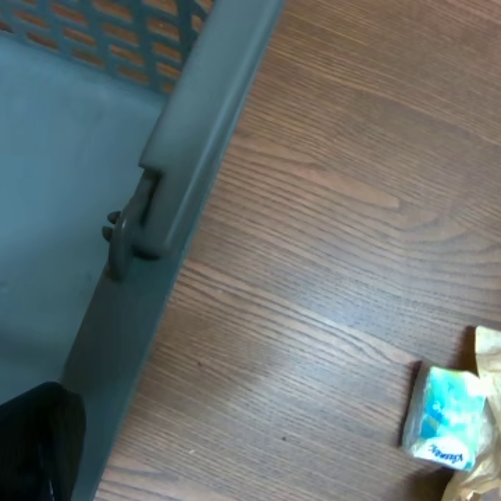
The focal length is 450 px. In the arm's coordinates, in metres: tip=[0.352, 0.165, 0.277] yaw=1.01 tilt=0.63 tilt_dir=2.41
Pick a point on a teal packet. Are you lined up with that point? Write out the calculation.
Teal packet: pixel (443, 426)
Where the gripper would land, going straight down: (246, 346)
Offset right in the picture ~ 0.153 m
Offset up in the picture ~ -0.059 m
Picture right, in the arm's axes = (cos(yaw), sin(yaw)) = (cos(1.01), sin(1.01)) = (0.532, 0.847)
Picture up, in the arm's axes = (-sin(yaw), cos(yaw)) = (-0.847, 0.532)
Move = offset right * picture right + offset up * picture up = 0.153 * (0.532, 0.847) + (-0.059) * (-0.847, 0.532) = (0.131, 0.098) m
Target = tip + move = (0.352, 0.165) + (0.131, 0.098) = (0.483, 0.263) m
Length of the move = sqrt(0.131**2 + 0.098**2) = 0.164 m
Lined up (within 0.02 m)? 0.164 >= 0.02, so no
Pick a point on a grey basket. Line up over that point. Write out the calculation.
Grey basket: pixel (16, 96)
Where the gripper would land, going straight down: (246, 346)
Offset right in the picture ~ -0.186 m
Offset up in the picture ~ 0.190 m
Picture right, in the arm's axes = (cos(yaw), sin(yaw)) = (cos(1.01), sin(1.01)) = (0.532, 0.847)
Picture up, in the arm's axes = (-sin(yaw), cos(yaw)) = (-0.847, 0.532)
Move = offset right * picture right + offset up * picture up = -0.186 * (0.532, 0.847) + 0.190 * (-0.847, 0.532) = (-0.260, -0.056) m
Target = tip + move = (0.352, 0.165) + (-0.260, -0.056) = (0.092, 0.109) m
Length of the move = sqrt((-0.260)**2 + (-0.056)**2) = 0.266 m
Already lined up (within 0.02 m)? 0.266 >= 0.02, so no
